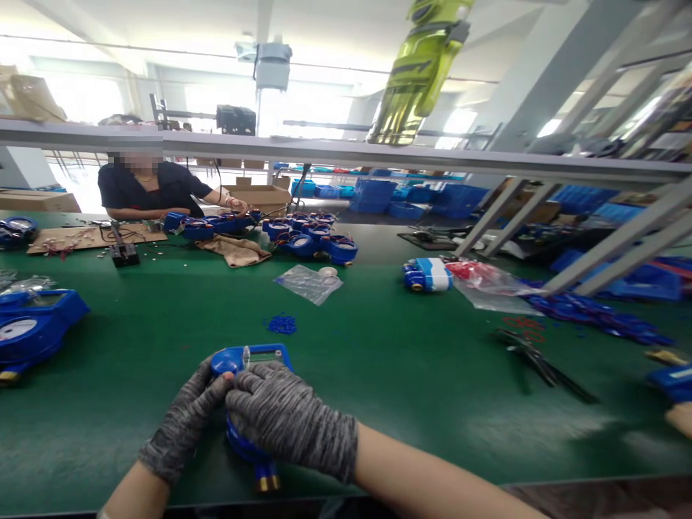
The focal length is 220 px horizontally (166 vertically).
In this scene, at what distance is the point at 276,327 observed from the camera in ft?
1.60

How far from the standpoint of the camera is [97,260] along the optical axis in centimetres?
53.5

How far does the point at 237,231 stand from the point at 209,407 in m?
0.93

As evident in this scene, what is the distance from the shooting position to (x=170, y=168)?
0.90 m

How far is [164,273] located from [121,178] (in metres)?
0.80

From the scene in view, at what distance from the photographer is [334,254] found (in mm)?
832

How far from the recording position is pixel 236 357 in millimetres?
279

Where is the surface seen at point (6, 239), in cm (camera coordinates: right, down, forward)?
(-121.3, -9.8, 44.6)

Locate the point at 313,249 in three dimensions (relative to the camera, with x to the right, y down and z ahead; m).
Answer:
(-0.119, -0.049, 0.825)

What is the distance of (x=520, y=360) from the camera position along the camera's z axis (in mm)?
663

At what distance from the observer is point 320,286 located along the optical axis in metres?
0.66

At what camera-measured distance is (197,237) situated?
765 mm

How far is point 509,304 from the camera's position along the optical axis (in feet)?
3.03

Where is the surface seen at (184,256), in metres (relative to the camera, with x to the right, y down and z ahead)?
(-0.574, -0.012, 0.678)
